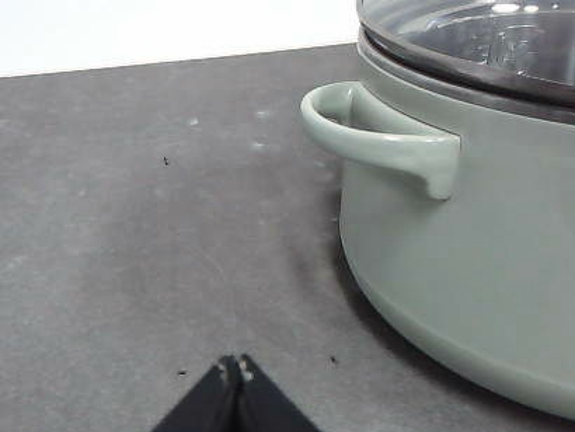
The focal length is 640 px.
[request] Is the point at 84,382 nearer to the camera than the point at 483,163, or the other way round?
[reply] the point at 483,163
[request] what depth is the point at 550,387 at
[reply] 24.2 centimeters
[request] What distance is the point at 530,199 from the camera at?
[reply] 21.7 centimeters
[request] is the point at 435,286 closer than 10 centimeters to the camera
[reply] no
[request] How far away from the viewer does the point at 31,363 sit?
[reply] 30.0 centimeters
